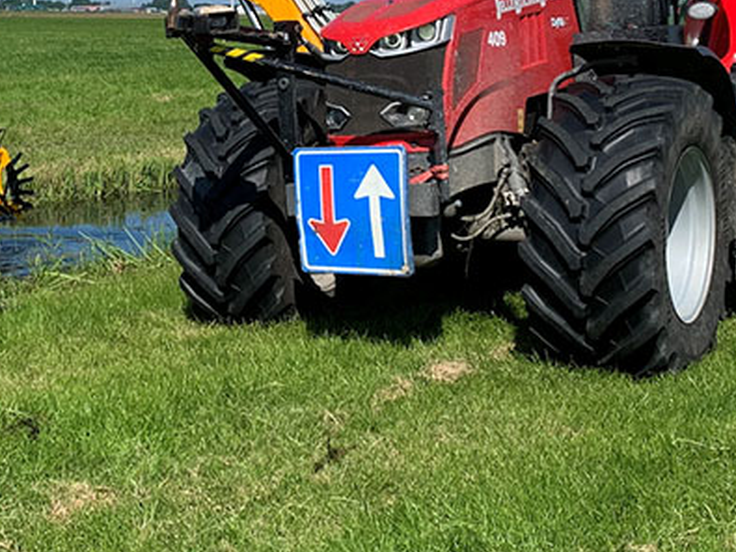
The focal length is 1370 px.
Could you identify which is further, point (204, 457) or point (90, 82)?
point (90, 82)

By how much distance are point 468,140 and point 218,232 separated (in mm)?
1378

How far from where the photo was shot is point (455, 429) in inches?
218

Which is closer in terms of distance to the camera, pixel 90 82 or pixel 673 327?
pixel 673 327

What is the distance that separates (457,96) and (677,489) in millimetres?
2250

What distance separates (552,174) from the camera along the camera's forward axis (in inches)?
243

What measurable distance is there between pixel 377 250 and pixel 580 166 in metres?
0.95

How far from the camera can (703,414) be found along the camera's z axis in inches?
224

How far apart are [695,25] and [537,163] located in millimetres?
1639

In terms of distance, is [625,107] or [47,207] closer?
[625,107]

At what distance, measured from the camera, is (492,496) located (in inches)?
186

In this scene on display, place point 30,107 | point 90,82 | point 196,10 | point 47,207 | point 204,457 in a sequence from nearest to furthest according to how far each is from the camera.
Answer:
point 204,457 < point 196,10 < point 47,207 < point 30,107 < point 90,82

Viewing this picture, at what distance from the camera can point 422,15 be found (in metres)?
6.26

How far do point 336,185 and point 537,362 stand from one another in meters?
1.26

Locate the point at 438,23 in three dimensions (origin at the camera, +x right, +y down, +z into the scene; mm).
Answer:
(323, -1157, 6314)

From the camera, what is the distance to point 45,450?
5.23 meters

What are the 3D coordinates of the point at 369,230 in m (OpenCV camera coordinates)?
(0.00, -0.20, 6.03)

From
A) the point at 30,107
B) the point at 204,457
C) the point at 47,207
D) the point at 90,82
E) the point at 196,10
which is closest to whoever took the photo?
the point at 204,457

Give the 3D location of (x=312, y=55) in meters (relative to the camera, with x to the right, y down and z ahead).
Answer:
(-0.26, -1.05, 6.52)

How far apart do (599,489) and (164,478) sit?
149 centimetres

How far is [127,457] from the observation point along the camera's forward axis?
17.0 ft

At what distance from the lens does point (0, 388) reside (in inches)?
241

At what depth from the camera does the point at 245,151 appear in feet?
22.6
